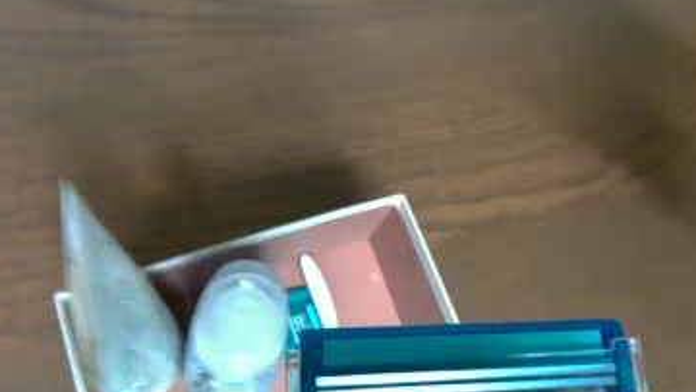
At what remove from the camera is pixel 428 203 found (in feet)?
1.567

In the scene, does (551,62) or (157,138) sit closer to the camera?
(157,138)

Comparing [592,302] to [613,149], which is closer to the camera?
[592,302]

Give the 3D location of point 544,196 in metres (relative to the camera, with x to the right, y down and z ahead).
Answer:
(0.160, 0.000, 0.499)

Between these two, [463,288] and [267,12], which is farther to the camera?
[267,12]

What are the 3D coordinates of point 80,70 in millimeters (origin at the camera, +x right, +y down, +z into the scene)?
(-186, -88, 465)

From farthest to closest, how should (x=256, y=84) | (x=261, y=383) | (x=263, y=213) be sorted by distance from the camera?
(x=256, y=84)
(x=263, y=213)
(x=261, y=383)

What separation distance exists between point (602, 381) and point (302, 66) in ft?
1.474

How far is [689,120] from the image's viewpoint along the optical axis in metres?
0.559

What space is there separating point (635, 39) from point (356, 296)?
37.6 centimetres

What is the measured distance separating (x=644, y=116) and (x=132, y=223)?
1.439 feet

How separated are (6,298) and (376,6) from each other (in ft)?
1.134

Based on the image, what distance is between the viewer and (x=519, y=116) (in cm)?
52.1

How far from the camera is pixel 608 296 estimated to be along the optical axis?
477mm

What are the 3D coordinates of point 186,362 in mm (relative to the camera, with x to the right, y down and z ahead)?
(-73, 77, 298)

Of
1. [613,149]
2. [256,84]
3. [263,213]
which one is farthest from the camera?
[613,149]

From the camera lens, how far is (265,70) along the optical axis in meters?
0.492

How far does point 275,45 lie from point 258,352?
287 millimetres

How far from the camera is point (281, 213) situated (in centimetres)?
45.3

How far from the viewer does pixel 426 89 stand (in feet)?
1.683

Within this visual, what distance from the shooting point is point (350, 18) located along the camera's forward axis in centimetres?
52.4

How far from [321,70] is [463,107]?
0.118m

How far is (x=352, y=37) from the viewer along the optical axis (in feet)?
1.698
